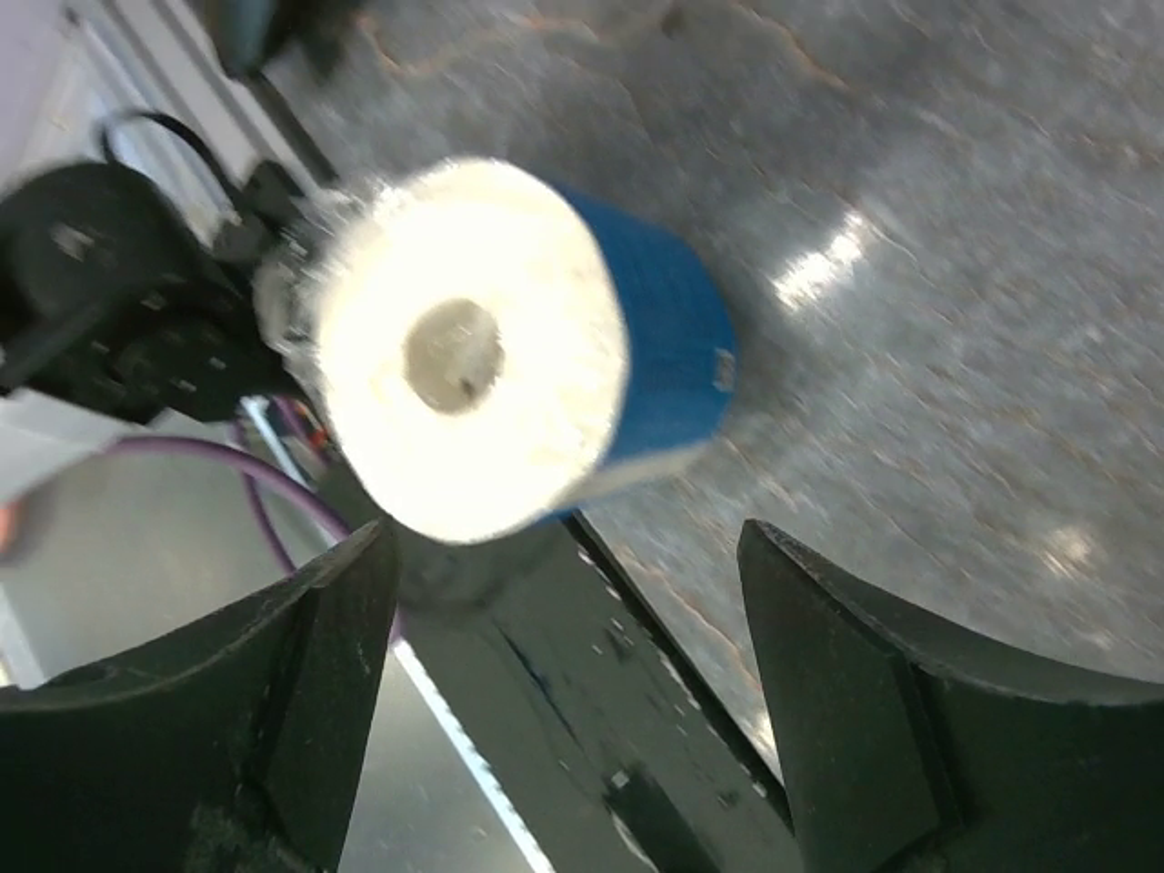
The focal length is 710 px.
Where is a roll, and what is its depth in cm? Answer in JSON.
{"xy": [528, 346], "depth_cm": 19.4}
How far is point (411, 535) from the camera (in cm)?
35.0
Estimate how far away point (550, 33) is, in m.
0.29
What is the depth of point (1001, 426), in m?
0.23
